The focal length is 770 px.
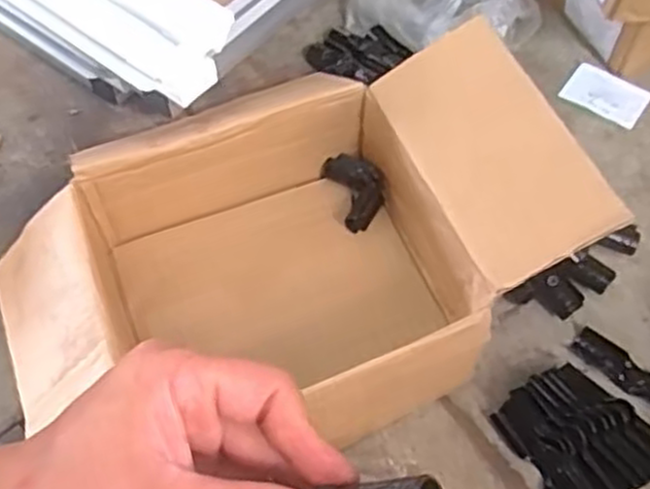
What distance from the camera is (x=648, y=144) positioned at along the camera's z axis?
0.95m

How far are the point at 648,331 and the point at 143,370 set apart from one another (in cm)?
66.7

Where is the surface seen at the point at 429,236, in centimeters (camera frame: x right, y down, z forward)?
(10.7, -0.8, 79.1)

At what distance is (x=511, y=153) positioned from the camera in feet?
2.33

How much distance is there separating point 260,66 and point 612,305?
51.7cm

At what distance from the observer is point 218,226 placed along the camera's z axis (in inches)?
33.76

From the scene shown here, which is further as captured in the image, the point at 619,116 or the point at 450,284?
the point at 619,116

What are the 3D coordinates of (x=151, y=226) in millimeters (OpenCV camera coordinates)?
(-191, -20, 844)

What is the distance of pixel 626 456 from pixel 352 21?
2.027ft

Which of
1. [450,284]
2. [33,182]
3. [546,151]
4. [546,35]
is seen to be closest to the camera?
[546,151]

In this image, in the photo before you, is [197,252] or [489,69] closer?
[489,69]

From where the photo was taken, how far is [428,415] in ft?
2.49

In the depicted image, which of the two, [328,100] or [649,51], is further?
[649,51]

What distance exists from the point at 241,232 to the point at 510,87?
1.054 ft

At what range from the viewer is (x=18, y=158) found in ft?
3.00

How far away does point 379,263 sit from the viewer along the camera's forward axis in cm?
84.2

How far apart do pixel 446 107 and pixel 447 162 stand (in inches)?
2.19

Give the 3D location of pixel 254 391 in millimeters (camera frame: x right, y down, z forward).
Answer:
(-27, 55, 289)

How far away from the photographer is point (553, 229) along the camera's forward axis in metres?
0.67

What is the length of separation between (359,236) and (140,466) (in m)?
0.60

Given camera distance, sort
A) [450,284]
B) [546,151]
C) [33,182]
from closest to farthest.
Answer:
[546,151]
[450,284]
[33,182]

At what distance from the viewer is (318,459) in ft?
0.95

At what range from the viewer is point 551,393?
0.73 metres
